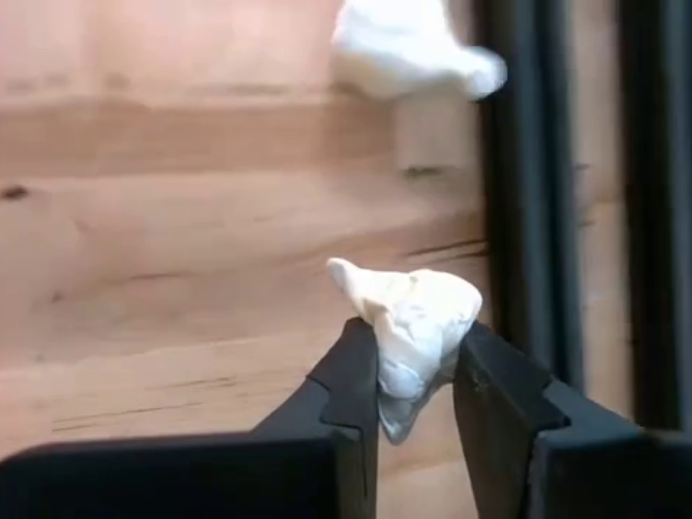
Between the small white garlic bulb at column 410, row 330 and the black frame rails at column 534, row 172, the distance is 6.4 centimetres.
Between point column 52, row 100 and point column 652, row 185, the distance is 17.5 centimetres.
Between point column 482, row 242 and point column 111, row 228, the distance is 10.3 centimetres.
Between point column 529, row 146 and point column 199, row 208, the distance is 9.2 centimetres.
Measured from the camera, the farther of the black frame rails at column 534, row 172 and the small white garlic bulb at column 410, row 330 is the black frame rails.
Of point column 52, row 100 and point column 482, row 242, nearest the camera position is point column 52, row 100.
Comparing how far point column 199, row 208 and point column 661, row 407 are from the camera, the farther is point column 661, row 407.
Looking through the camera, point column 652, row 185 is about 14.7 centimetres away.
